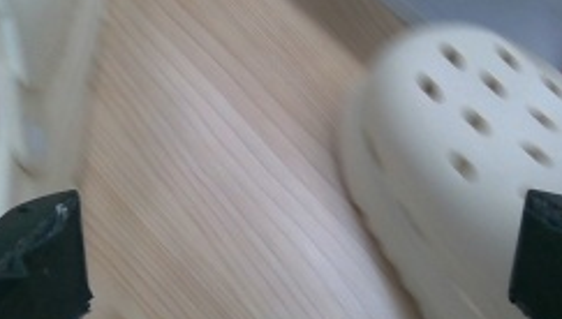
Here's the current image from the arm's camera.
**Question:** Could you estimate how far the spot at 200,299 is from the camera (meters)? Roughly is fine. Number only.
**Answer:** 0.23

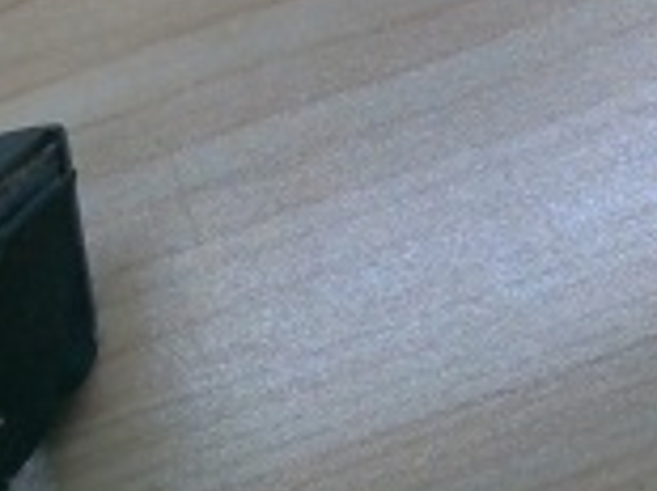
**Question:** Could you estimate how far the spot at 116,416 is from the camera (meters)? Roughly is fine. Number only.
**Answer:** 0.10

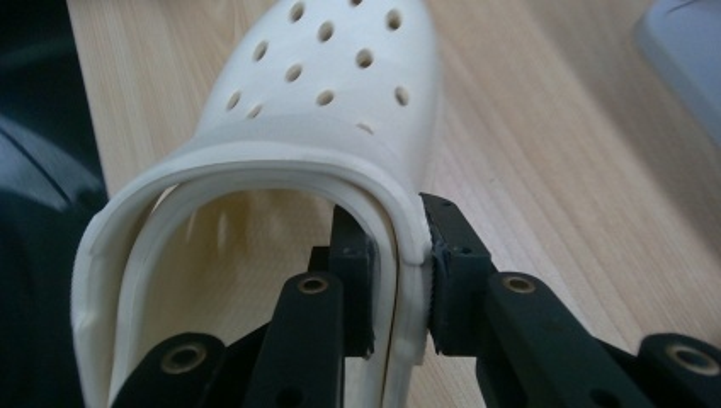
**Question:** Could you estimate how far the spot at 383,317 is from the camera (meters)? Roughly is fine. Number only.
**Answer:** 0.09

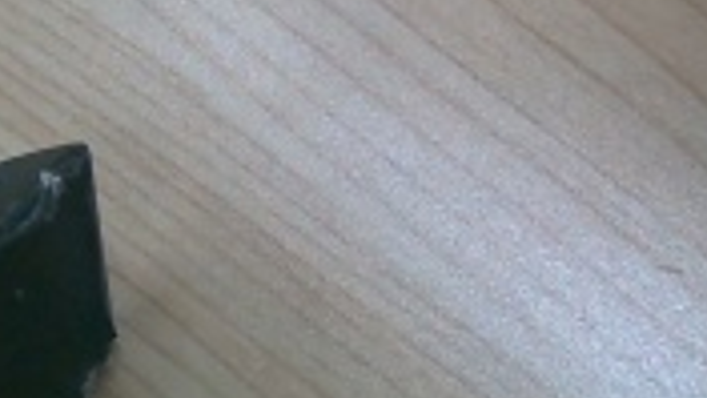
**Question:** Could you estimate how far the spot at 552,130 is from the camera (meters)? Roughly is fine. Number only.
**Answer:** 0.11

